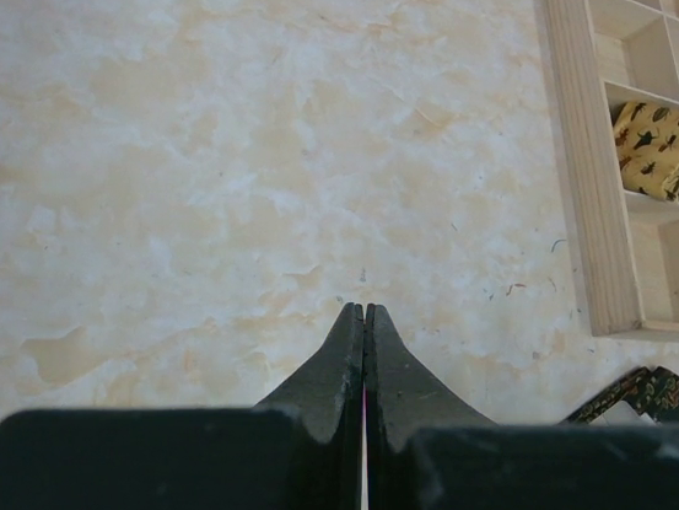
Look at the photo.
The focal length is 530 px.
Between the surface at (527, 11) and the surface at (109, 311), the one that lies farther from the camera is the surface at (527, 11).
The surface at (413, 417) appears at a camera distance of 8 cm.
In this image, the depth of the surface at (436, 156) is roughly 43 cm.
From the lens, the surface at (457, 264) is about 40 cm away.
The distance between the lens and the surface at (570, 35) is 49 cm.
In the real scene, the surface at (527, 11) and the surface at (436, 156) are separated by 22 cm, point to point.
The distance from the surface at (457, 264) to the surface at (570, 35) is 27 cm.
